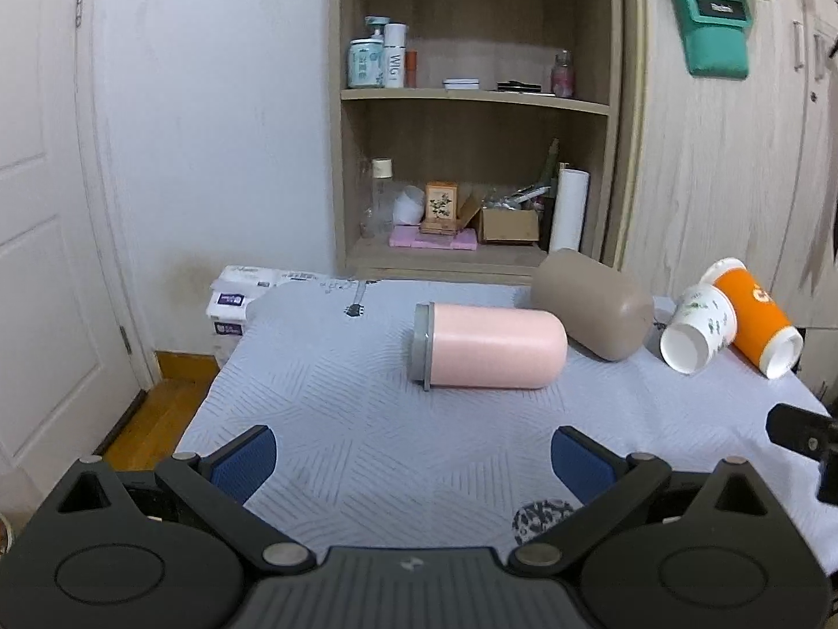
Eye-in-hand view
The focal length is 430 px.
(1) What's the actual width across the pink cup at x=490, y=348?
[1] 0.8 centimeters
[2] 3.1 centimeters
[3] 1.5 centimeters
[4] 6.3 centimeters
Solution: 4
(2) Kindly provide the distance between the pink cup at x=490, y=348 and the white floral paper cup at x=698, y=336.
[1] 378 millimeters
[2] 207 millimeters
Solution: 2
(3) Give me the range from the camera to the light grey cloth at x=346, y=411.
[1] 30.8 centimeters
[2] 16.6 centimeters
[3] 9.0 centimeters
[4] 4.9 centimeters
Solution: 1
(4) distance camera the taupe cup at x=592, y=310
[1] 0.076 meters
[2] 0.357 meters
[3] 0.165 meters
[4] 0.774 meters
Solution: 2
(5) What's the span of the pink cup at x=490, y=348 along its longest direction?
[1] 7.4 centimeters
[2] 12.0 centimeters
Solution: 2
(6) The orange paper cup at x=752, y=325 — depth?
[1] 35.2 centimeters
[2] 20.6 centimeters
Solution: 1
